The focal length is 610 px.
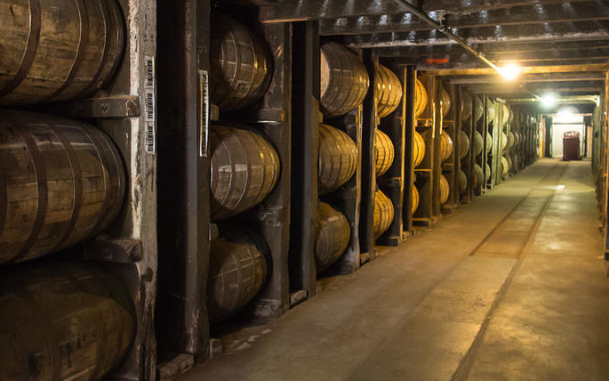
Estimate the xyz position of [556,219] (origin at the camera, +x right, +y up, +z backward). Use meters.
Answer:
(5.00, -0.57, -12.14)

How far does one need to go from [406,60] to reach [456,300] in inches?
168

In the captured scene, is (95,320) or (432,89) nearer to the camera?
(95,320)

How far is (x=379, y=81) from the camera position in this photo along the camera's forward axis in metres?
8.47

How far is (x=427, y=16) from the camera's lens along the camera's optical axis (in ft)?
18.0

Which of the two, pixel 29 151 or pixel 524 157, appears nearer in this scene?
pixel 29 151

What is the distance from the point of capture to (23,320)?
321 centimetres

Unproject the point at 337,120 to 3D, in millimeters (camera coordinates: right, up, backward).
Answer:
(440, 932, -8111)

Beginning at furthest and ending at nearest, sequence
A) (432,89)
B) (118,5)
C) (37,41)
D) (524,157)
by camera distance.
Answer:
1. (524,157)
2. (432,89)
3. (118,5)
4. (37,41)

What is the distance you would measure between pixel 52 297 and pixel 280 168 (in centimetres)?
277

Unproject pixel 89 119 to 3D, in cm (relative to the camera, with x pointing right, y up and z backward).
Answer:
(-151, 50, -432)

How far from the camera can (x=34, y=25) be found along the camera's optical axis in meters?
3.17

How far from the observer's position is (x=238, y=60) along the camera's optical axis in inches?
205

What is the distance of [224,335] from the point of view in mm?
5492

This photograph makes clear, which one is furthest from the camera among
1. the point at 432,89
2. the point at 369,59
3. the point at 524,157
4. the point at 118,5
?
the point at 524,157

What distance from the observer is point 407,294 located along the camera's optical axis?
6709 mm

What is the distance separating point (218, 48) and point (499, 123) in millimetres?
15459

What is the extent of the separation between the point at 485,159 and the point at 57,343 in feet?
49.9

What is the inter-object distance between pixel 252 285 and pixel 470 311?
7.29ft

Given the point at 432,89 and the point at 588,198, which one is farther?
the point at 588,198

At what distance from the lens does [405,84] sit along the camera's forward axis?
32.2ft

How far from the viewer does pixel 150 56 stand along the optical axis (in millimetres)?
4019

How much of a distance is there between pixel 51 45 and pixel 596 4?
486 cm
